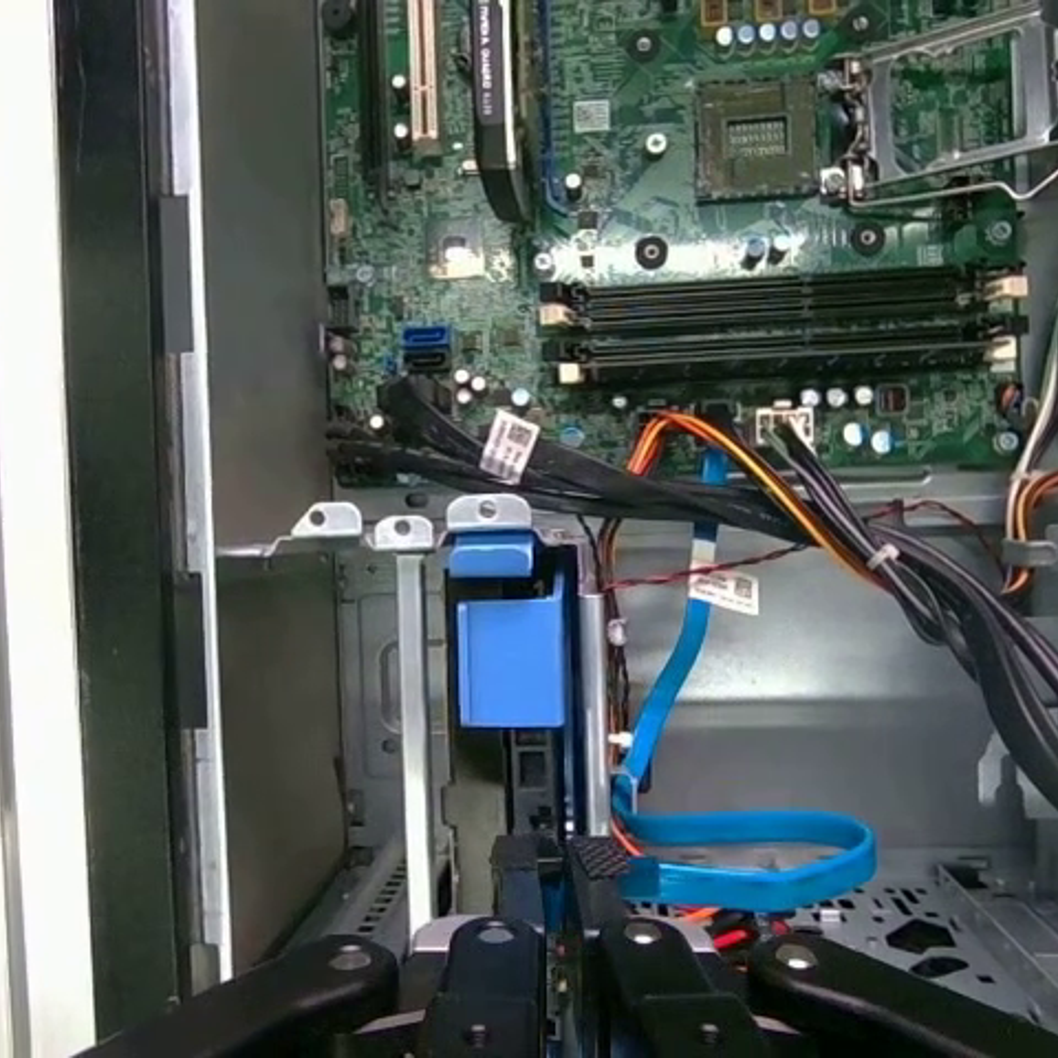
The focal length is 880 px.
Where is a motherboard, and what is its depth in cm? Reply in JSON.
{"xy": [613, 210], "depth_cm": 31.7}
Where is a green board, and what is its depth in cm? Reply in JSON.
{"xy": [426, 254], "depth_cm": 32.5}
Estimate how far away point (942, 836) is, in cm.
32.2
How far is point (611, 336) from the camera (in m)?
0.312
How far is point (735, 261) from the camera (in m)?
0.311
